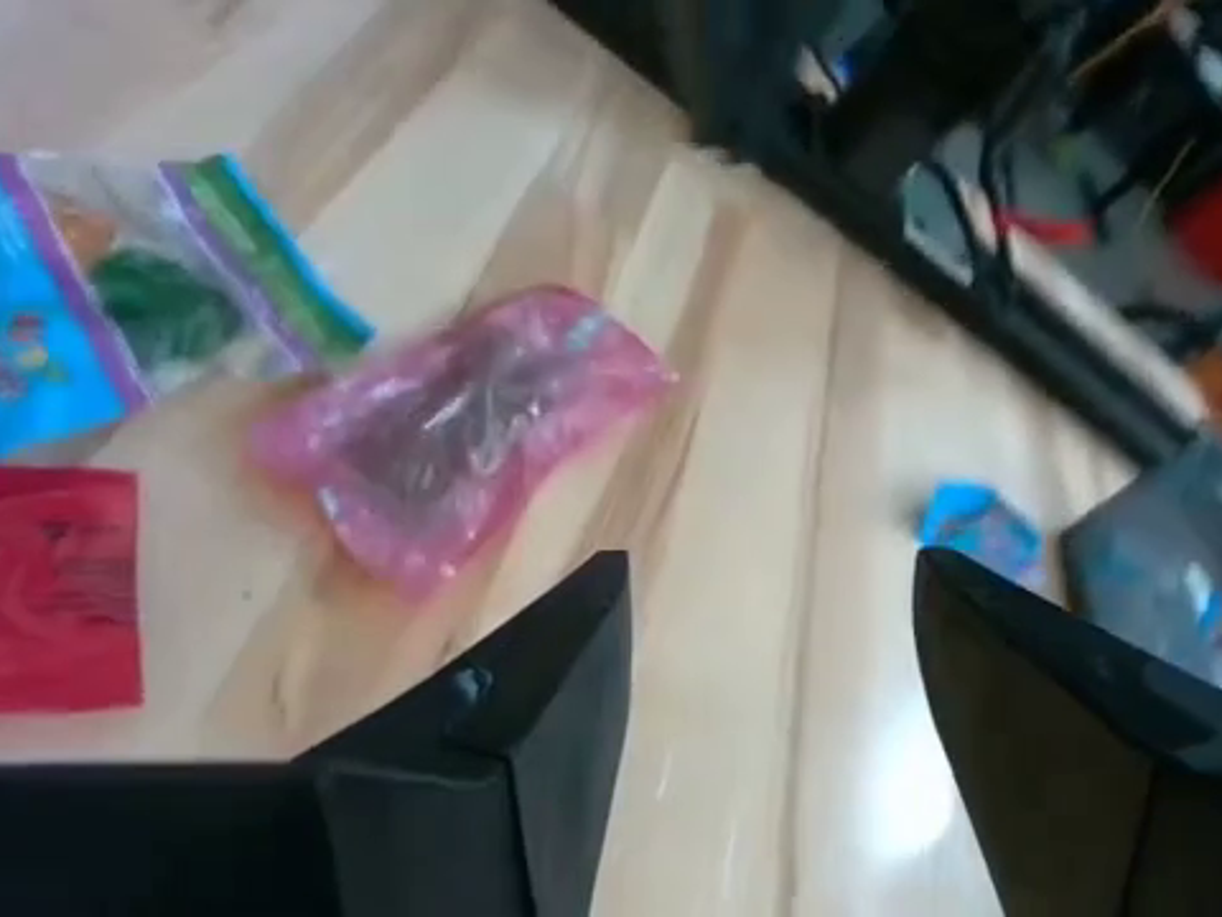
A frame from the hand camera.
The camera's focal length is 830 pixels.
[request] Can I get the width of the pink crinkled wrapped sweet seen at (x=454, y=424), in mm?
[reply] 54 mm
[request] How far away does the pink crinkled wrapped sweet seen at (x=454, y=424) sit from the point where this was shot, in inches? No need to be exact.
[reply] 9 in
